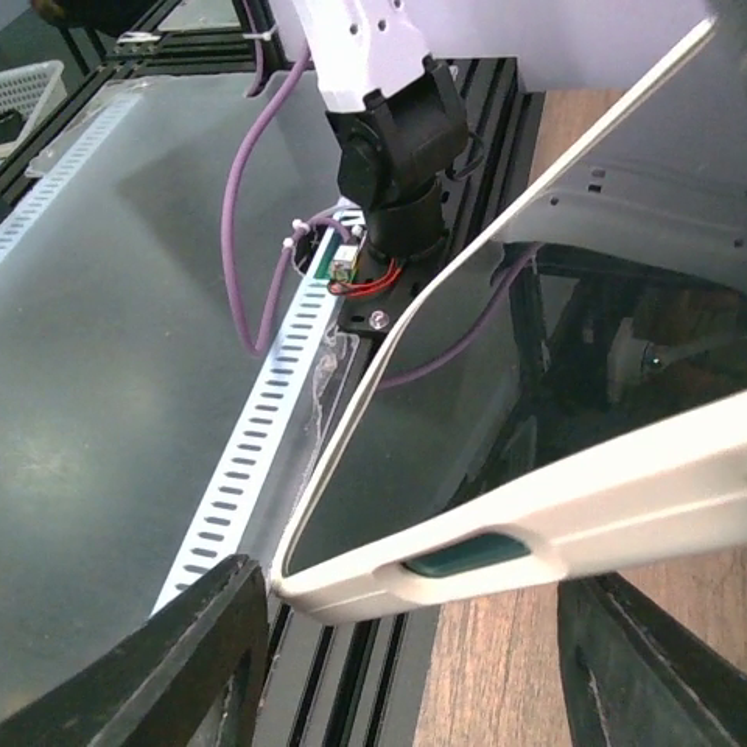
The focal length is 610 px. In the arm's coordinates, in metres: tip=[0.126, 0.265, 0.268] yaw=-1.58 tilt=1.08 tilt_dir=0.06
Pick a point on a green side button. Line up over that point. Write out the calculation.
Green side button: pixel (480, 551)
Where the gripper would land: (413, 592)
Offset right in the picture ≈ 0.011 m
Offset up in the picture ≈ -0.008 m, after correcting for the viewing angle (in raw pixels, the point is above the landing spot)
Picture right, in the arm's axes = (cos(yaw), sin(yaw)) = (cos(-1.58), sin(-1.58)) = (-0.009, -1.000)
Picture up, in the arm's axes = (-sin(yaw), cos(yaw)) = (1.000, -0.009)
Move = offset right * picture right + offset up * picture up = 0.011 * (-0.009, -1.000) + (-0.008) * (1.000, -0.009) = (-0.008, -0.011) m
Target = tip + move = (0.126, 0.265) + (-0.008, -0.011) = (0.118, 0.254) m
Distance to move = sqrt((-0.008)^2 + (-0.011)^2) = 0.014 m
Lined up before moving (within 0.02 m)? 0.014 < 0.02, so yes
